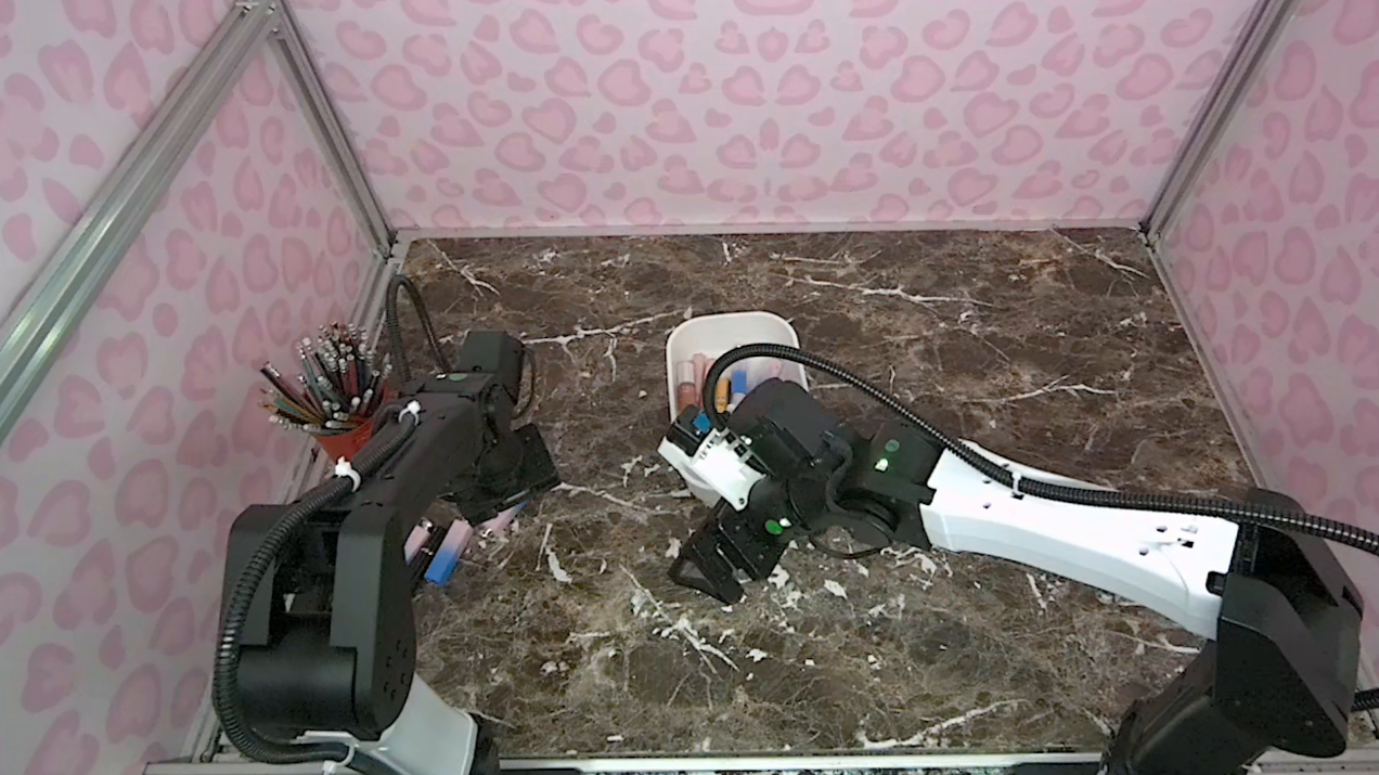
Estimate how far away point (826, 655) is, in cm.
84.4
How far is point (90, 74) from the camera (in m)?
0.730
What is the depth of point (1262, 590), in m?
0.431
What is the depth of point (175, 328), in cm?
84.1
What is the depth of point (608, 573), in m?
0.905
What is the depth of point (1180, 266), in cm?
124.2
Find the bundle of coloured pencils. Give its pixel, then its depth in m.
(335, 365), 0.869 m
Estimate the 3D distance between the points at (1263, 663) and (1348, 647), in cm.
7.9
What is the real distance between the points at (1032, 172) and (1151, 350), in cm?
30.5
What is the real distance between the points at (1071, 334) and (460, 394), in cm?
82.8
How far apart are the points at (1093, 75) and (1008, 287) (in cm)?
30.6
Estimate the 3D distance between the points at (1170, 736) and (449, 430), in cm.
56.6
